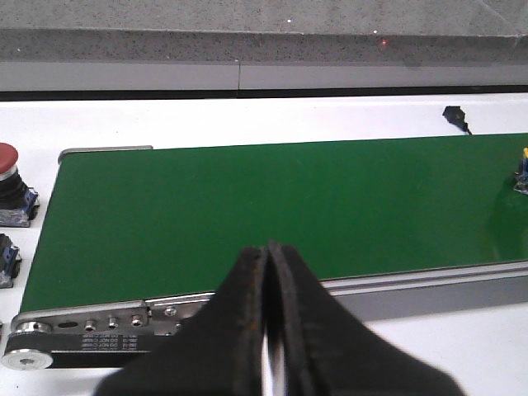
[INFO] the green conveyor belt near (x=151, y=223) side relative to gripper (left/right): Left.
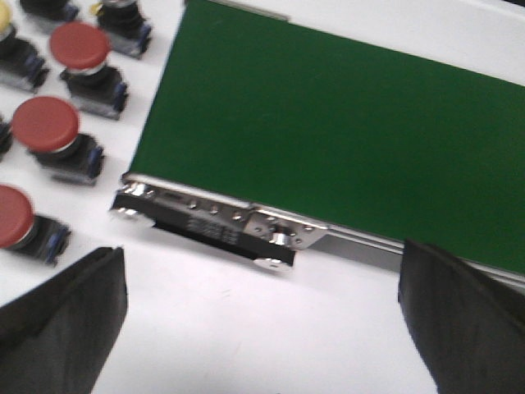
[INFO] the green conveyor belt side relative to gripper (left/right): Right.
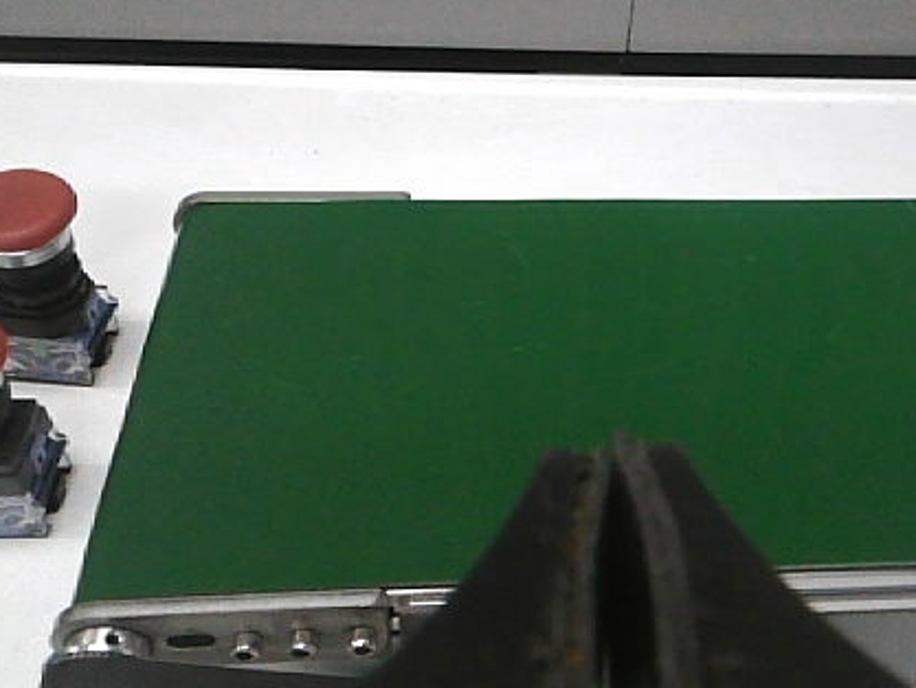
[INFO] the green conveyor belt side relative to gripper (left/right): Right.
